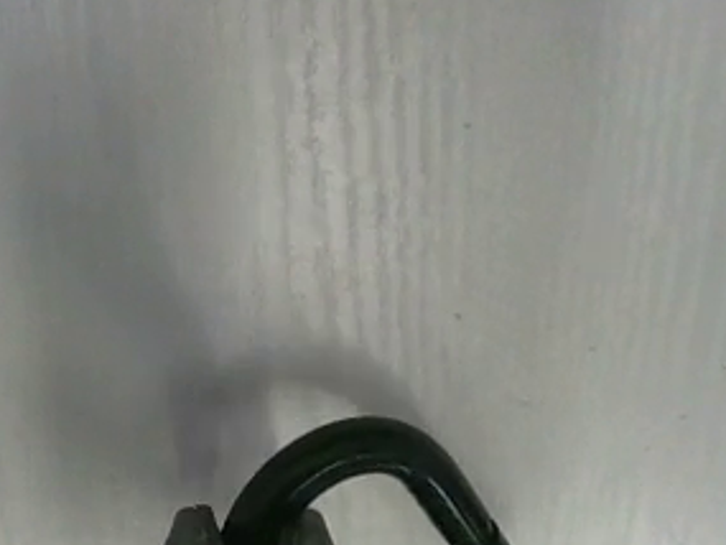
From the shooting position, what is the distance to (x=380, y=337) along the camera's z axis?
0.486 ft

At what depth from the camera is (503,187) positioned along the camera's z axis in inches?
5.70

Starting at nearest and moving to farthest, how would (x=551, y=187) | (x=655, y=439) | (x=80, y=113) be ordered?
(x=80, y=113)
(x=551, y=187)
(x=655, y=439)

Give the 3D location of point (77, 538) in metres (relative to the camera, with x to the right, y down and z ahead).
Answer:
(-0.044, 0.041, 0.147)

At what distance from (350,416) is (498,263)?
0.104ft

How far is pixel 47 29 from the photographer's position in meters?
0.12

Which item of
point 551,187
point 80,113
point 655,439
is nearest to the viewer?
point 80,113

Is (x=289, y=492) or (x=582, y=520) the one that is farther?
(x=582, y=520)

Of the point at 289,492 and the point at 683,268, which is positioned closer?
the point at 289,492

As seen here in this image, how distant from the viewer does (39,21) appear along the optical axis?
4.74 inches

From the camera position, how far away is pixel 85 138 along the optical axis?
0.13 meters

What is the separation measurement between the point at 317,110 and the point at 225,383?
0.04 metres

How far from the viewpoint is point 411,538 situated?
16.3 centimetres

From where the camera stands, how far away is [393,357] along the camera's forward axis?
150mm

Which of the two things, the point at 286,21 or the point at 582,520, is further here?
the point at 582,520

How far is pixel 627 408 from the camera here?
0.542 ft

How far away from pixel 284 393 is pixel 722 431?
0.08m

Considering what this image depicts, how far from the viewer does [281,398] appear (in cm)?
14.7

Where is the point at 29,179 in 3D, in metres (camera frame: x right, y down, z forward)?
(-0.043, -0.012, 0.126)

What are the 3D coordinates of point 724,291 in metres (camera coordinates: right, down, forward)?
(0.056, 0.003, 0.162)

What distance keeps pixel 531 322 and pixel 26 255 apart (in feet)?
0.24

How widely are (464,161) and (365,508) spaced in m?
0.06

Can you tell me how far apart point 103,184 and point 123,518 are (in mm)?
52
